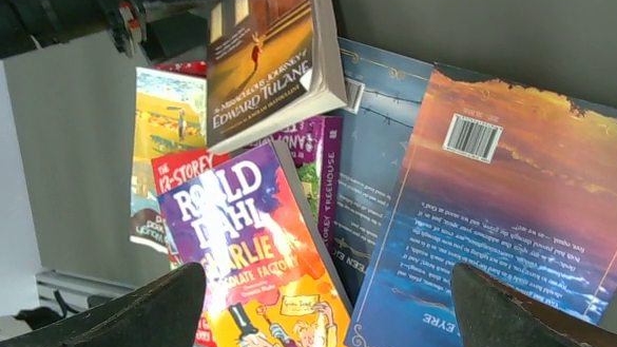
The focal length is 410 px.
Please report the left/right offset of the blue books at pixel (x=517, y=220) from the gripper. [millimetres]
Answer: right 117 millimetres
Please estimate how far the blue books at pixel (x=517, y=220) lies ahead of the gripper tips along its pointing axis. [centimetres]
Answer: about 8.1 centimetres
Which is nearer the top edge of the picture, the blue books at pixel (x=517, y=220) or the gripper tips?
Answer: the blue books at pixel (x=517, y=220)
